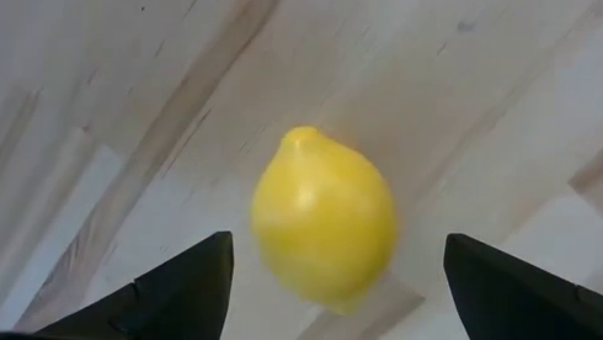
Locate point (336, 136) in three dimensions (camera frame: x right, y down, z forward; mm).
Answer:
(12, -11, 136)

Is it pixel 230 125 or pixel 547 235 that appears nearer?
pixel 230 125

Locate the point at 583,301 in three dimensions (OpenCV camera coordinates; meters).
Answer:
(0.048, 0.022, 0.066)

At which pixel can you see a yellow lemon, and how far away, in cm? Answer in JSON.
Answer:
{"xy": [324, 217], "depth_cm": 10.3}

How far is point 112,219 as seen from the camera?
0.457 feet

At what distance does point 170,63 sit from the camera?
0.406ft

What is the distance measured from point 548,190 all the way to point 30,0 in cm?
18.4

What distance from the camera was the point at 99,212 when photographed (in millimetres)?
138

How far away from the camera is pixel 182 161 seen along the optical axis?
13.5 cm

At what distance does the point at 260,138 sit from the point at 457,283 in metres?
0.07

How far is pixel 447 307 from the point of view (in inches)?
6.48

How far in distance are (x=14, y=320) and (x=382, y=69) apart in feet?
0.54

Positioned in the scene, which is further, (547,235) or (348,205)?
(547,235)

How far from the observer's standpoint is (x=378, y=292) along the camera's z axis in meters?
0.16

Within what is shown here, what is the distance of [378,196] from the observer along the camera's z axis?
0.11 metres

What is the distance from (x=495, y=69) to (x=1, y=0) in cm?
15.2

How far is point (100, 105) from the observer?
4.97 inches

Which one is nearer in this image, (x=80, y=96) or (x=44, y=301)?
(x=80, y=96)
